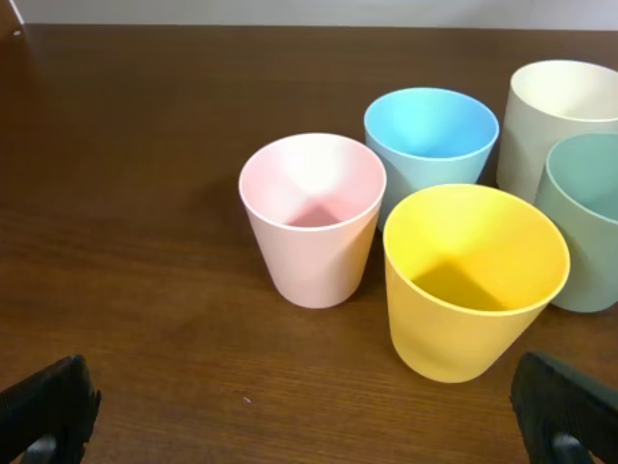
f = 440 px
Query: In top-left-origin pixel coordinates, would checking whether the y of the pale yellow-green cup at (x=476, y=249) is below the y of the blue cup at (x=432, y=126) numerically return true?
Result: no
Query: Seen from in front of a backlit sign showing this photo, does the blue cup at (x=432, y=126) appear to the left or right of the pink cup at (x=311, y=184)?
Result: right
Query: If the pink cup at (x=311, y=184) stays put and the blue cup at (x=432, y=126) is nudged sideways toward it, is the blue cup at (x=432, y=126) nudged left or right?
Result: left
Query: Were the pale yellow-green cup at (x=476, y=249) exchanged with an item placed at the very middle of the picture, in which direction, right or left, would the item be carried?
Result: right
